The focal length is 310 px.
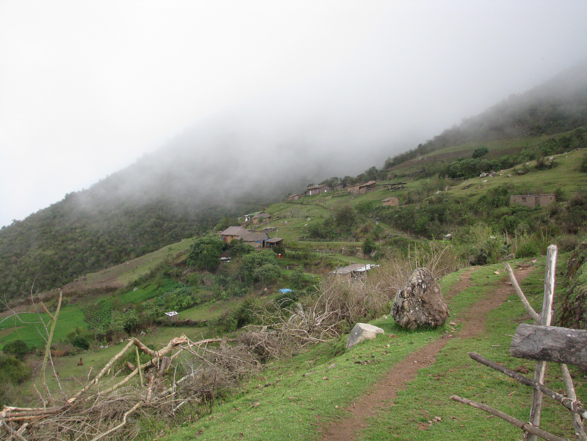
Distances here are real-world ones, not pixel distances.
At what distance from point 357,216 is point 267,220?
1051 inches

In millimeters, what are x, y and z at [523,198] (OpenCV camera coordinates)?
(26523, -2500, 35438)

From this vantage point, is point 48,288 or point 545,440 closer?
point 545,440

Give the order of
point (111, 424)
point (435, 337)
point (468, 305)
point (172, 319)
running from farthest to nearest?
point (172, 319)
point (468, 305)
point (435, 337)
point (111, 424)

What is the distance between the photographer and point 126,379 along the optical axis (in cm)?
605

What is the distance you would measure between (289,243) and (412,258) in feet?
103

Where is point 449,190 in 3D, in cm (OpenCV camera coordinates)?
(2575, -494, 5066)

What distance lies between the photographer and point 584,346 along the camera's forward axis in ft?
6.72

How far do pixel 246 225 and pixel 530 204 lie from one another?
51939 millimetres

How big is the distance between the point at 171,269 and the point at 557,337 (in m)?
54.4

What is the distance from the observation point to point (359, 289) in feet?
36.4

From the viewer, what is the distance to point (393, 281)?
1305cm

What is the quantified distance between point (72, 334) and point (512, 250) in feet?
129

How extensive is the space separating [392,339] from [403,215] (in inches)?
1507

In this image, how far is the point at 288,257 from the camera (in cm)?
4222

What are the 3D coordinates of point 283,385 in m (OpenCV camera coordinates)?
(-0.22, 3.69, 6.88)

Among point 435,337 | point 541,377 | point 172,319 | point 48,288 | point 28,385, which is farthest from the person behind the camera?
point 48,288

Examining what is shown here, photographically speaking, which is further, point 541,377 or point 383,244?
point 383,244

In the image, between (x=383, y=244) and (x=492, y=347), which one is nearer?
(x=492, y=347)

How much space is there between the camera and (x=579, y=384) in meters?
4.06

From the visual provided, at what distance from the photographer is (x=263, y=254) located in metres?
39.7

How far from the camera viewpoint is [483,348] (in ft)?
19.8

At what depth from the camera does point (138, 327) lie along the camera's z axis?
110 ft
